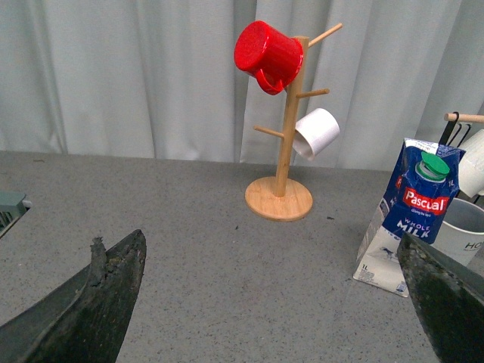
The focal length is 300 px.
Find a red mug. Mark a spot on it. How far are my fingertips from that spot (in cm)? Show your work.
Where the fingertips would meet: pixel (272, 241), depth ≈ 10.2 cm
Red mug: pixel (269, 56), depth ≈ 38.2 cm
Ahead = object depth − fingertip depth = 38.2 − 10.2 = 28.0 cm
Right of the fingertips ≈ 2.5 cm
Down from the fingertips ≈ -18.4 cm
Total distance = √(ahead² + right² + down²) = √(28.0² + 2.5² + (-18.4)²) = 33.6 cm
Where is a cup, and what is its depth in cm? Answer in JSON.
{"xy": [318, 128], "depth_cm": 50.5}
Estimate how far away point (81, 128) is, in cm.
66.6
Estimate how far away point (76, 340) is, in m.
0.064
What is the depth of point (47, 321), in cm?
6.1
